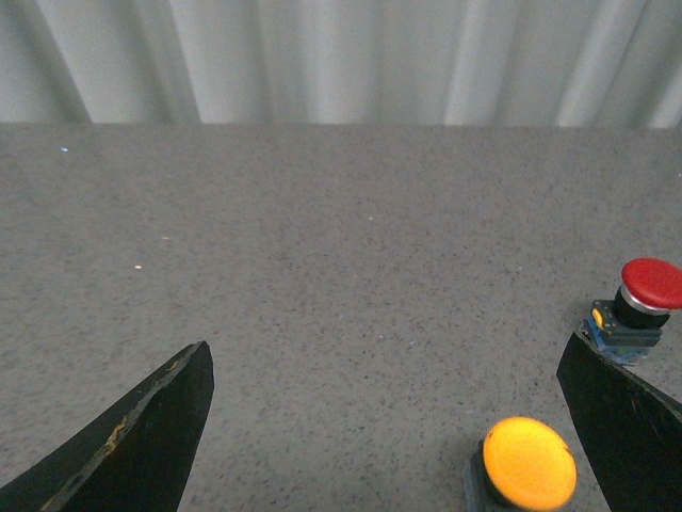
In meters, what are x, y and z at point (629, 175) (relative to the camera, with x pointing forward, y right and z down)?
(0.476, 0.326, -0.098)

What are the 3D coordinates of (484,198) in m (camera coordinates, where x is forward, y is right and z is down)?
(0.448, 0.151, -0.067)

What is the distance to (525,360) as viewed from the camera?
12.01 inches

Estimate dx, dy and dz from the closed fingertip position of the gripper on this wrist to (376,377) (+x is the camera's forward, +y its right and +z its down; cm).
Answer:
(19.5, 1.5, 6.2)

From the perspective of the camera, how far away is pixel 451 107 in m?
0.52

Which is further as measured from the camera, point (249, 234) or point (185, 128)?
point (185, 128)

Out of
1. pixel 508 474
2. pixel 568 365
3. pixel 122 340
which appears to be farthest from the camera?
pixel 122 340

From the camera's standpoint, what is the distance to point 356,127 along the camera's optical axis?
569mm

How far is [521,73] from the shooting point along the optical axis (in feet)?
1.64

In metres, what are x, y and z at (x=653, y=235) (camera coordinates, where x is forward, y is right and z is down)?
(0.399, 0.297, -0.026)

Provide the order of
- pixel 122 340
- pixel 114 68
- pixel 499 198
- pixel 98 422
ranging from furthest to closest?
1. pixel 114 68
2. pixel 499 198
3. pixel 122 340
4. pixel 98 422

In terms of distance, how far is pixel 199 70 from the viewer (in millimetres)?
503

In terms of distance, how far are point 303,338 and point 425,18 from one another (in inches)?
14.86

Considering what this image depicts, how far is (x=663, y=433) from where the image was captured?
71 mm

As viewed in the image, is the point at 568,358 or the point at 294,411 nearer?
the point at 568,358

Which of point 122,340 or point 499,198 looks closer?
point 122,340

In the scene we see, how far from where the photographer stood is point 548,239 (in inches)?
15.68

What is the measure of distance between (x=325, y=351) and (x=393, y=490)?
10.5 cm

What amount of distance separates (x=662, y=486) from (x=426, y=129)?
53.6cm

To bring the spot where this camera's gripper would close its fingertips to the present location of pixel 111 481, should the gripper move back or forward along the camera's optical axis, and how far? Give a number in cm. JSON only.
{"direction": "back", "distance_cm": 3.9}

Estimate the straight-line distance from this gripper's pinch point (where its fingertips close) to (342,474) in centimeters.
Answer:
18.4

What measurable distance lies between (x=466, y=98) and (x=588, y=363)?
0.49 metres

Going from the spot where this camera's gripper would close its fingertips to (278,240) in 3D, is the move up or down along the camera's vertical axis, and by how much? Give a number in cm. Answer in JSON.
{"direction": "up", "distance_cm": 3.9}

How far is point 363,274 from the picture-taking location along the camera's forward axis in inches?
14.61

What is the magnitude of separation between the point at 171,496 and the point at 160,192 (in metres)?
0.44

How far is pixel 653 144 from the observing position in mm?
524

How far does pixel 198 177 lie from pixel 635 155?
1.705ft
